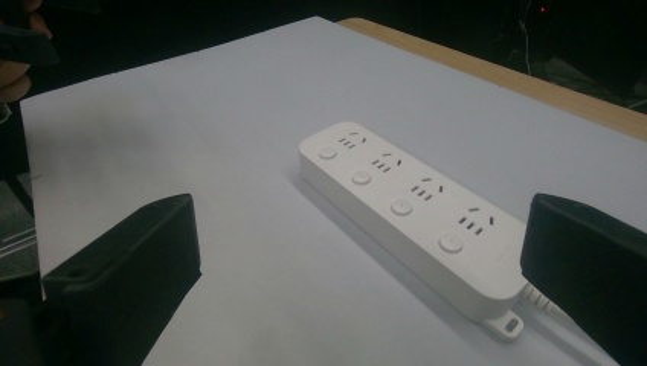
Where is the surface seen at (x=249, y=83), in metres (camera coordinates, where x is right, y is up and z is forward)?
(-0.102, 0.138, 0.460)

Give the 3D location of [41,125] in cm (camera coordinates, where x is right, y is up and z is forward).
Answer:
(-33.8, 6.9, 39.6)

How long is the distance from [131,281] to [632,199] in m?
0.359

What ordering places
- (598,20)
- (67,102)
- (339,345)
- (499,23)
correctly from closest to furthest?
(339,345) → (67,102) → (598,20) → (499,23)

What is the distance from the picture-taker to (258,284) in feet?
0.760

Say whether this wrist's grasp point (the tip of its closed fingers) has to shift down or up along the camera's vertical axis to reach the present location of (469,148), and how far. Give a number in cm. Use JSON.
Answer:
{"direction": "up", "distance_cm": 4.1}

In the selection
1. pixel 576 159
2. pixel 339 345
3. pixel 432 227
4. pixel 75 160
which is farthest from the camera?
pixel 75 160

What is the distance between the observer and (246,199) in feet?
0.964

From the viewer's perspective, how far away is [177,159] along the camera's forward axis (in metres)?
0.341

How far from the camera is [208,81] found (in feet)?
1.534

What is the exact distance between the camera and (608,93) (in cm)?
162.6

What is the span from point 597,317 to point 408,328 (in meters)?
0.149

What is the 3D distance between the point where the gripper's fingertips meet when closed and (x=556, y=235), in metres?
0.058

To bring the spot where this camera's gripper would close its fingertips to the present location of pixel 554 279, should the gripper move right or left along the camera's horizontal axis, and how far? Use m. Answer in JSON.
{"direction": "right", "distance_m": 0.047}

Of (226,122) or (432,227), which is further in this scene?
(226,122)

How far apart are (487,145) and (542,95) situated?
0.155m

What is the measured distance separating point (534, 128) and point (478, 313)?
0.794 ft

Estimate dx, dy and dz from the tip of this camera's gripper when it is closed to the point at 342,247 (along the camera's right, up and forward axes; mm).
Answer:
(6, -43, 139)

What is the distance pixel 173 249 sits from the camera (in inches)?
3.05

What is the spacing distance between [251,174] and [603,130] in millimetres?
364

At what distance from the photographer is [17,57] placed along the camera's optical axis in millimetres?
236

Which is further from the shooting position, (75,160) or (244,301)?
(75,160)

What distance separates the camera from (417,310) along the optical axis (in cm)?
21.3

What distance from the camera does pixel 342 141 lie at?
29.8 centimetres

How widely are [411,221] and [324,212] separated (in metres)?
0.079

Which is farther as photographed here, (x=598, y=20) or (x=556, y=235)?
(x=598, y=20)

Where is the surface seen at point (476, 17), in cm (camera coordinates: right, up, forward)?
(76.8, 82.6, 164.6)
